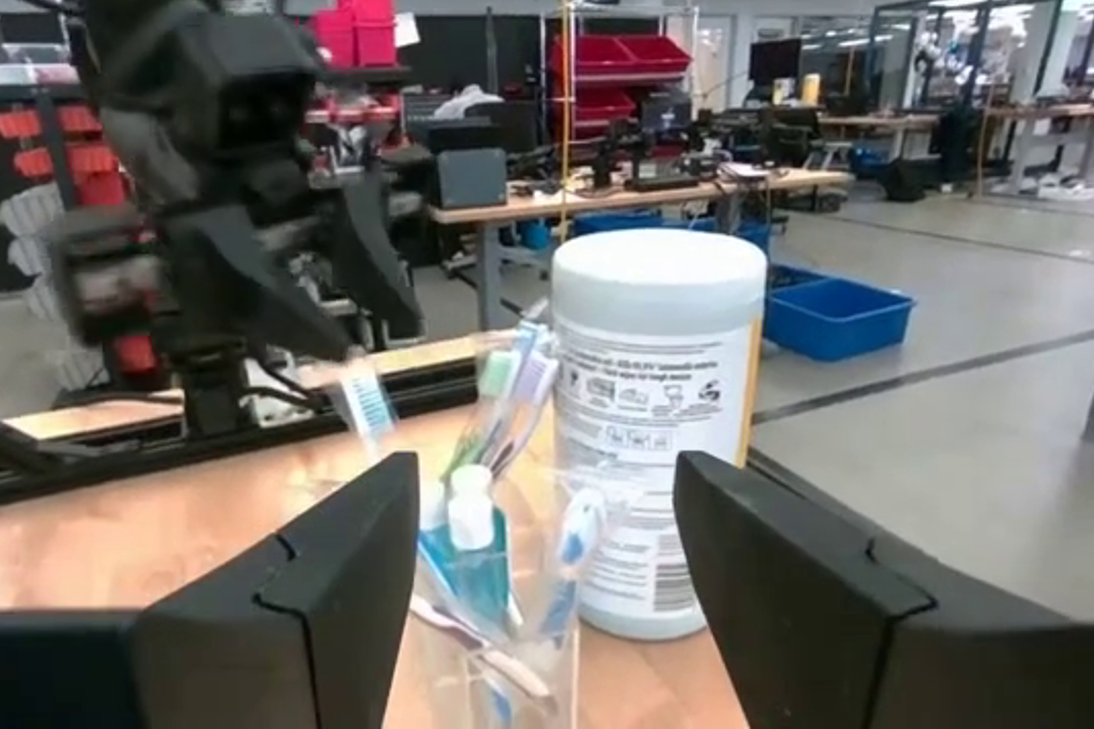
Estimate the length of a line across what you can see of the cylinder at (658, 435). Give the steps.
True size ≈ 9.7 cm
Edges: (556, 435), (748, 435)
Size in the image = 748 - 556 = 192 px
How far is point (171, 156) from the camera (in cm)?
29.7
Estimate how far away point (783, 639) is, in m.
0.075
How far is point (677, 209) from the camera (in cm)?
326.9
